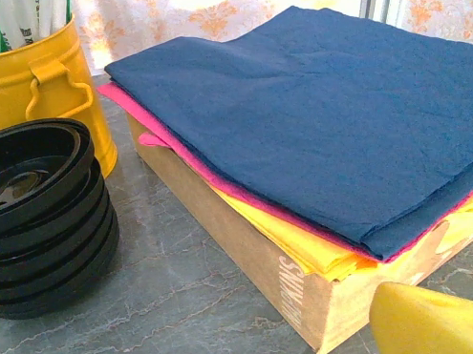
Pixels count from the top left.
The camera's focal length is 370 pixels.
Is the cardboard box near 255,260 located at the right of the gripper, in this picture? Yes.
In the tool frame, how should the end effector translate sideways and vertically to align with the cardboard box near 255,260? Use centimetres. 3.4 centimetres to the right and 4.8 centimetres down.
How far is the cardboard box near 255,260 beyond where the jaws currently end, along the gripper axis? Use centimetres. Approximately 7.1 centimetres.
